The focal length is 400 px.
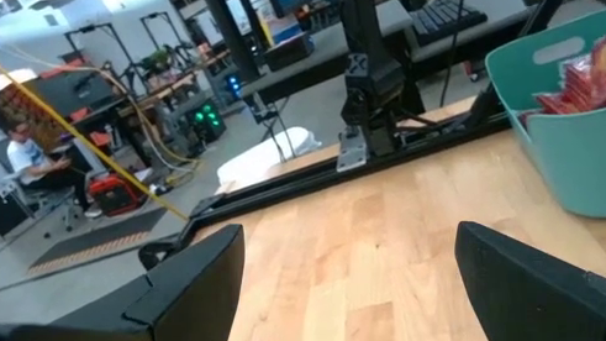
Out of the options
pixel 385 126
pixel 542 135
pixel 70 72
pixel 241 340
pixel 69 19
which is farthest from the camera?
pixel 69 19

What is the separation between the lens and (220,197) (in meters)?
0.761

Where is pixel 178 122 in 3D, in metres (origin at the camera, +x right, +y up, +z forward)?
(-1.467, 0.560, 4.753)

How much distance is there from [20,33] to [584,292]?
5920mm

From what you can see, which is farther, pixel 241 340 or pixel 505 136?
pixel 505 136

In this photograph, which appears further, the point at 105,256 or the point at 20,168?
the point at 20,168

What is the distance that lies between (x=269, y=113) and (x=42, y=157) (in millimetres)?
3625

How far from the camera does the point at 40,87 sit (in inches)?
164.16

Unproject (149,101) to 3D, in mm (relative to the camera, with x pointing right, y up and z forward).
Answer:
(-1722, 772, 4543)

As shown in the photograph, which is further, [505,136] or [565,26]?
[505,136]

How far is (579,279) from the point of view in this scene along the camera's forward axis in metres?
0.069

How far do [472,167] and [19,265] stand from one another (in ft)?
14.858

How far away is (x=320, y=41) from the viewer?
3.575 feet

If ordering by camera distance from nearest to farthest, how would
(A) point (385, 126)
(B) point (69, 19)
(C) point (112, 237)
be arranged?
(A) point (385, 126) < (C) point (112, 237) < (B) point (69, 19)

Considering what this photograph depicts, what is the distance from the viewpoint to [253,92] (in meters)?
1.025

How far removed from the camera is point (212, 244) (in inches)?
3.53

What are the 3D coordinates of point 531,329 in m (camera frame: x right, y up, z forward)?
(0.043, -0.030, 0.074)

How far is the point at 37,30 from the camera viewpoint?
15.621 ft

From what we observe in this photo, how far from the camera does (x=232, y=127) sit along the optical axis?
514.8cm

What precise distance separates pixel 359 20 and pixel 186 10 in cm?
534.8

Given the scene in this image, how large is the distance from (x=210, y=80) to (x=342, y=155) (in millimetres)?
4929

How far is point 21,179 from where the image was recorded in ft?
12.142

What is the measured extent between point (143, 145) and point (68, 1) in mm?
2062
